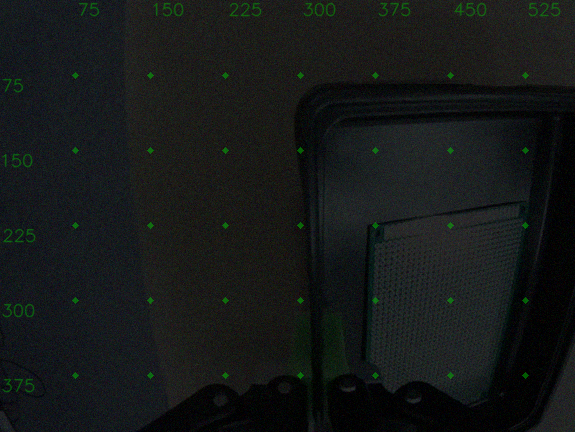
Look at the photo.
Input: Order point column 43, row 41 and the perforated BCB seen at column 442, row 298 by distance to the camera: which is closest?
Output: the perforated BCB seen at column 442, row 298
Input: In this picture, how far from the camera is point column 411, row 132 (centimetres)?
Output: 13.9 cm
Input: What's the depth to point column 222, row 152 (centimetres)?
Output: 16.9 cm
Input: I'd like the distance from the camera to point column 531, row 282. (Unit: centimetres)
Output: 17.1 cm
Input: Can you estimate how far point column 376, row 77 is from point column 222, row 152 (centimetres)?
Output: 7.1 cm
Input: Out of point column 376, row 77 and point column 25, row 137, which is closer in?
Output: point column 376, row 77
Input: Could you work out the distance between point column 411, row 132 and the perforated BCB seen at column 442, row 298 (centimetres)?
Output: 7.2 cm
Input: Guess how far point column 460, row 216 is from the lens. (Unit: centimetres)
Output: 15.3 cm
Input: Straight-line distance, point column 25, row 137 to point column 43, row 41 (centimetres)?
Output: 24.8 cm
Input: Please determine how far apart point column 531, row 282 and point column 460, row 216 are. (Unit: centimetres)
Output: 5.8 cm
